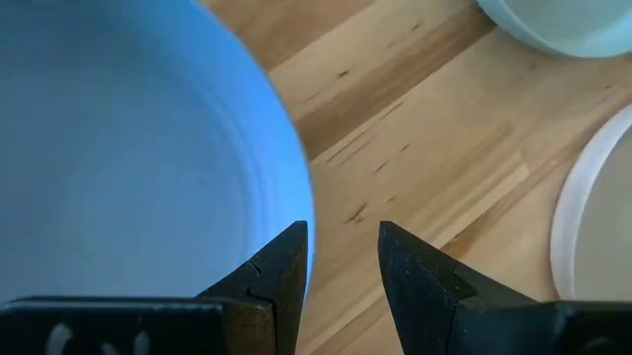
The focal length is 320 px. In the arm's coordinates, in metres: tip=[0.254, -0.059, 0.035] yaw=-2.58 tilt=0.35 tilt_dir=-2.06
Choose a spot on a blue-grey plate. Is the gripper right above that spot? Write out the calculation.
Blue-grey plate: at (129, 148)
Spot straight below the gripper: (309, 202)
Offset right in the picture ≈ -0.075 m
Offset up in the picture ≈ 0.029 m
Picture right, in the arm's axes = (cos(yaw), sin(yaw)) = (cos(-2.58), sin(-2.58)) = (-0.846, -0.533)
Picture up, in the arm's axes = (-sin(yaw), cos(yaw)) = (0.533, -0.846)
Move = offset right × picture right + offset up × picture up = -0.075 × (-0.846, -0.533) + 0.029 × (0.533, -0.846) = (0.079, 0.015) m
Target = tip + move = (0.254, -0.059) + (0.079, 0.015) = (0.333, -0.044) m
Length of the move = √(0.079² + 0.015²) = 0.080 m
Lined up (within 0.02 m)? 0.080 ≥ 0.02, so no
